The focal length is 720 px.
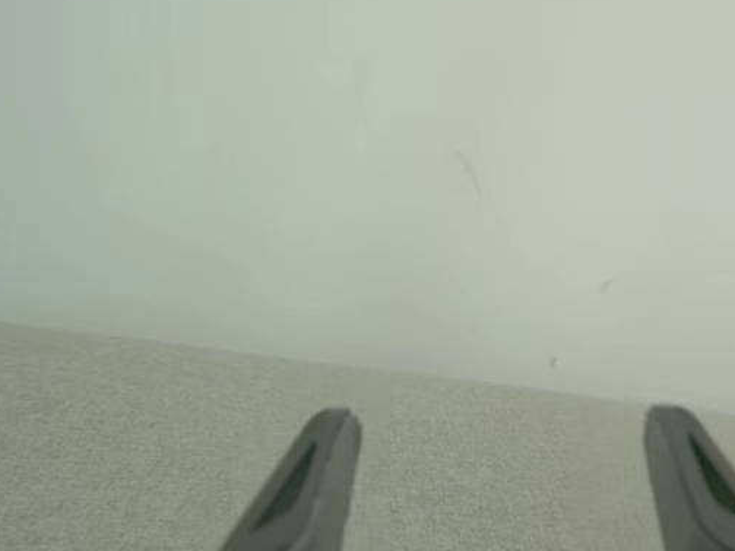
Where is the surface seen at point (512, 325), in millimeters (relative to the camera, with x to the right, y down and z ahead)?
(140, 48, 687)

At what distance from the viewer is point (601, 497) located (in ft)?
1.039

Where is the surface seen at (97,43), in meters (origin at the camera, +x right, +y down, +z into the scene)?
(-0.198, -0.172, 0.585)

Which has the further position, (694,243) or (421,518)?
(694,243)

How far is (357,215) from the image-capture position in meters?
0.640

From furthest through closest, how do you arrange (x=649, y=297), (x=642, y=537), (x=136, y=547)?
(x=649, y=297)
(x=642, y=537)
(x=136, y=547)

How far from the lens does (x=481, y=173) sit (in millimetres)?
628

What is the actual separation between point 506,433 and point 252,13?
0.384 metres

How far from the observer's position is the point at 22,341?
40.1 centimetres

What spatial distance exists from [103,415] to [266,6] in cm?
36.4

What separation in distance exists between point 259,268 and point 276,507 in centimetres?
57.7

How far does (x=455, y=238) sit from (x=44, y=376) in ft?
1.245

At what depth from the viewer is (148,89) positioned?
599mm

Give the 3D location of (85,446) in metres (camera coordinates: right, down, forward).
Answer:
(-0.111, 0.069, 0.305)

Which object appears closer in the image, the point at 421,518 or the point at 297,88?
the point at 421,518

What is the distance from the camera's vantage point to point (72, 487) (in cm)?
28.1

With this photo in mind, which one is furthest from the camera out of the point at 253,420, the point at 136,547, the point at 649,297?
the point at 649,297

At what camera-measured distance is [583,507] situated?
12.09 inches

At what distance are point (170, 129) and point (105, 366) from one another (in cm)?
28.2

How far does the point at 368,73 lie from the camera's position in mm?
596

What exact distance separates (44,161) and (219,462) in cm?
40.3

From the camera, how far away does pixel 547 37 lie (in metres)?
0.587
